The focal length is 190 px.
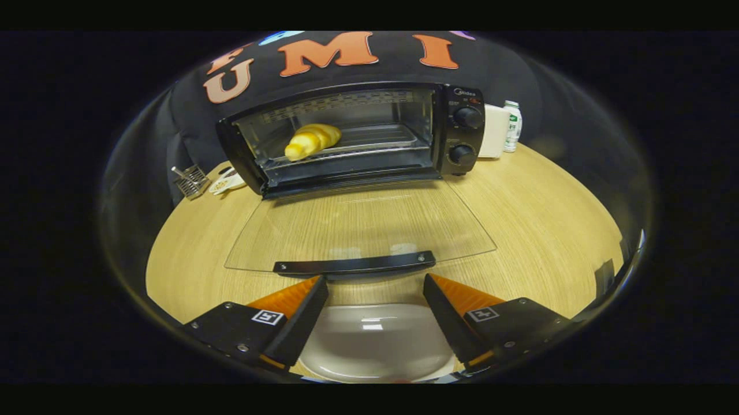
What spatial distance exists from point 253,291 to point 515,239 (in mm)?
331

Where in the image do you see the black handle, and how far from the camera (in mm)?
[355, 265], 167 mm

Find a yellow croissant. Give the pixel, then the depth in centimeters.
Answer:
(312, 140), 23.0 centimeters

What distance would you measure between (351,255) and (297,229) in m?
0.095

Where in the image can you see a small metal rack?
(190, 180)

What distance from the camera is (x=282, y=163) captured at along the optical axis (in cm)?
27.0

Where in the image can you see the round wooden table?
(548, 230)

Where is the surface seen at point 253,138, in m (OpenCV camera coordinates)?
(-0.191, -0.139, 0.228)

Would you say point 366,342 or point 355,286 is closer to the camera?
point 366,342

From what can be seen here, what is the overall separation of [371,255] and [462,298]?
0.384 feet

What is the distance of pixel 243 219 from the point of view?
0.902 ft

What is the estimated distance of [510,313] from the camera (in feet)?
0.218

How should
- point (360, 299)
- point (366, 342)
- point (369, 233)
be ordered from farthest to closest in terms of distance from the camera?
point (369, 233), point (360, 299), point (366, 342)

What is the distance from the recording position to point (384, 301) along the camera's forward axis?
0.161 metres

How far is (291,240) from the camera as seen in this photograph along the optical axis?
0.228 m

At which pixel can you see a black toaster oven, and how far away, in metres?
(462,132), 0.216 metres

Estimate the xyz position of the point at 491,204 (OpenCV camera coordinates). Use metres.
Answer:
(0.176, -0.018, 0.246)

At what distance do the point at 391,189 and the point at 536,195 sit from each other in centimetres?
27.6

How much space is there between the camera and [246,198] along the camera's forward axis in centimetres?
33.0

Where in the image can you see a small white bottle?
(511, 125)

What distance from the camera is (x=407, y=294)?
0.164 metres

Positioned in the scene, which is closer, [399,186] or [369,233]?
[369,233]

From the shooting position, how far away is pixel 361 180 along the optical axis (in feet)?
0.917
